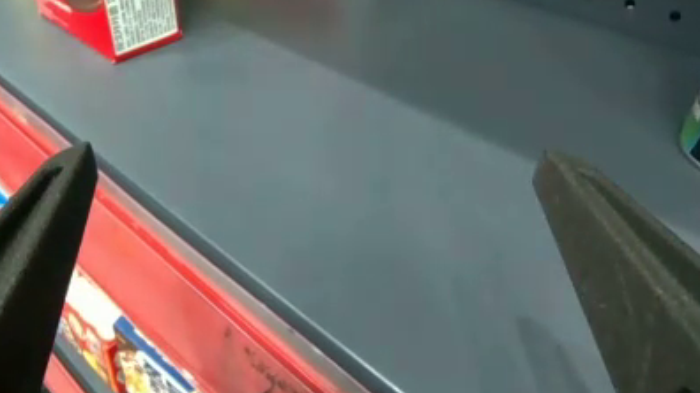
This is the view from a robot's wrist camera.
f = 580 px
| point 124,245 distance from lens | 0.231 m. |
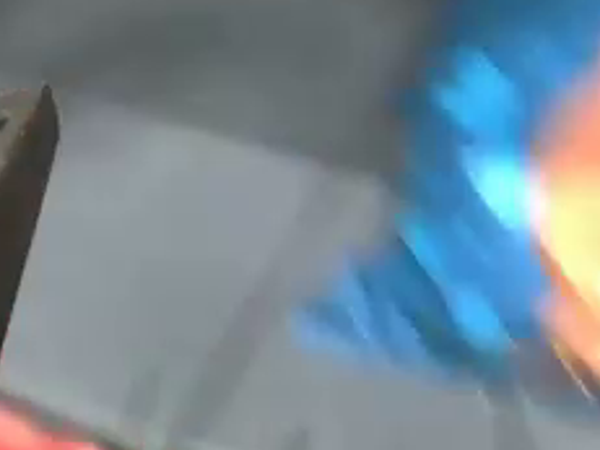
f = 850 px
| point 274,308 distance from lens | 0.301 m. |
